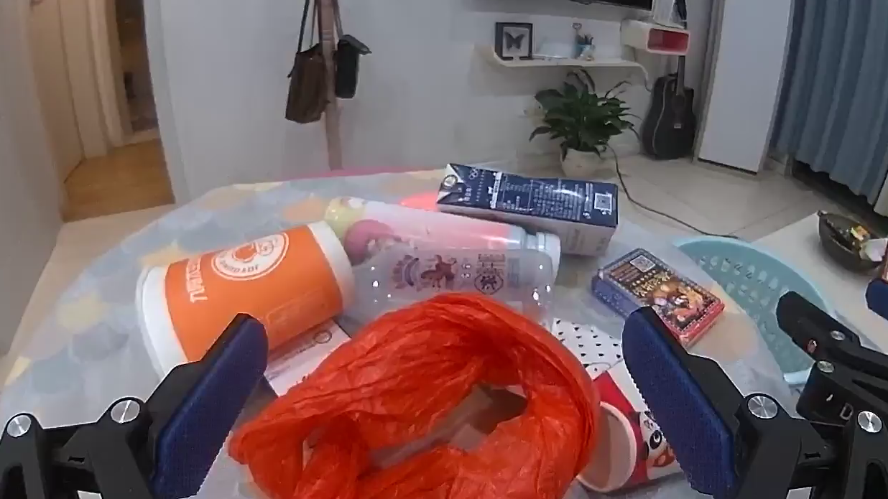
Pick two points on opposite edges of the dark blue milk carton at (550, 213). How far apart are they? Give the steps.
True span ≈ 13.1 cm
Endpoints: (435, 200), (618, 222)
Span in the image = √((618 - 435)² + (222 - 200)²) = 184 px
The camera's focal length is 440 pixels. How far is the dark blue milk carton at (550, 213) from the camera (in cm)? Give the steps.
Depth = focal length · true span / span in the image = 440 · 13.1 / 184 = 31.3 cm
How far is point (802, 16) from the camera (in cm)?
194.8
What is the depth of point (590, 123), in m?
2.00
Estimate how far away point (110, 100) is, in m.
2.44
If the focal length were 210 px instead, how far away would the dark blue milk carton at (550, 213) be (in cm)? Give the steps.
Depth = focal length · true span / span in the image = 210 · 13.1 / 184 = 15.0 cm
